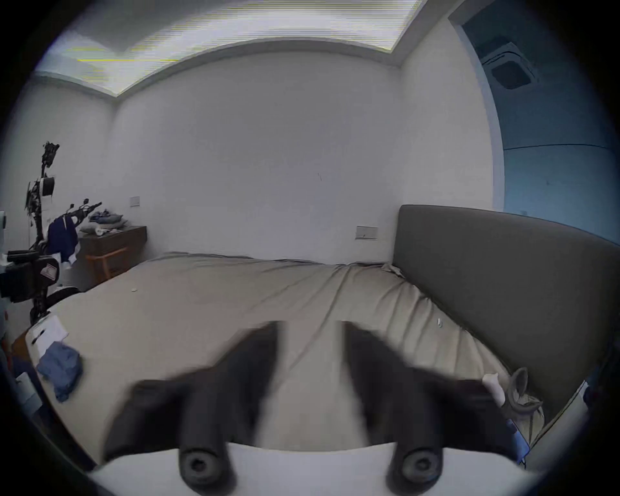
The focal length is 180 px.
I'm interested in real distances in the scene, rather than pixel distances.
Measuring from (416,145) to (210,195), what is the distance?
67.76 inches

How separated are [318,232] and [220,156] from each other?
98.3 cm

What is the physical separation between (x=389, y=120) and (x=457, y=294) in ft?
4.371

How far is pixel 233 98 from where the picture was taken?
3.581 ft

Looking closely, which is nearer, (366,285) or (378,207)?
(366,285)

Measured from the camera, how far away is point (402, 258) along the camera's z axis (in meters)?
1.228

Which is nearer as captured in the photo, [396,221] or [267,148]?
[267,148]

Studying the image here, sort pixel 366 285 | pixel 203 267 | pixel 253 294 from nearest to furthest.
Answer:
pixel 253 294
pixel 366 285
pixel 203 267

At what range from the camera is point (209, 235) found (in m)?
1.363

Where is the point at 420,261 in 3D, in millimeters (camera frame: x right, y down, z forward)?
(680, 81, 993)

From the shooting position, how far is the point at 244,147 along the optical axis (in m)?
1.209

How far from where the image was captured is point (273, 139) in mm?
1202

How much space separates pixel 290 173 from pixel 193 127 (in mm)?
982

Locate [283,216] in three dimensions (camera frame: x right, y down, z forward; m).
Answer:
(-0.195, -0.236, 1.343)

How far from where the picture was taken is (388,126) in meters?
1.164

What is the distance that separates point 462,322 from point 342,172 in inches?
47.22

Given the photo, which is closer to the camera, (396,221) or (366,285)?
(366,285)

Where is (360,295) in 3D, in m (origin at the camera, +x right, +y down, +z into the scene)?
(0.265, 0.243, 0.913)

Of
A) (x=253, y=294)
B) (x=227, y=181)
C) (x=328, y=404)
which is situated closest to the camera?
(x=328, y=404)

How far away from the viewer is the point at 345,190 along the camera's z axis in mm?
1304

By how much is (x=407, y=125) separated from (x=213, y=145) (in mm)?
1580

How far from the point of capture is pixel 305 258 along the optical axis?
142.0 centimetres

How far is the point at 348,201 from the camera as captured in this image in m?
1.323
